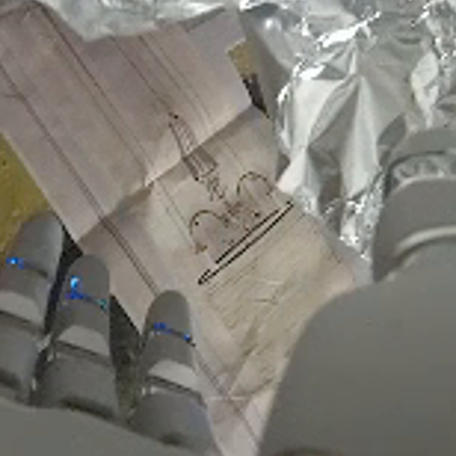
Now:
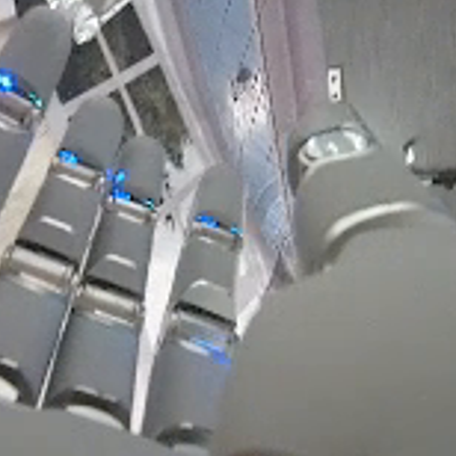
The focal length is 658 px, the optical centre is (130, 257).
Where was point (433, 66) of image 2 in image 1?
out of view
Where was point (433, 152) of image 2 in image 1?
out of view
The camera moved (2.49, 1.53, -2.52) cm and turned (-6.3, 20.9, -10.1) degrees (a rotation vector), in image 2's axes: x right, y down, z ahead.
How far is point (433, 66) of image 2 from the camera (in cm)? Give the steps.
Match in image 1: out of view, so can't triangulate
Depth by eye: about 175.0 cm
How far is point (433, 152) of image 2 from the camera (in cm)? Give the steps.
Match in image 1: out of view, so can't triangulate
Depth by eye: about 183.9 cm
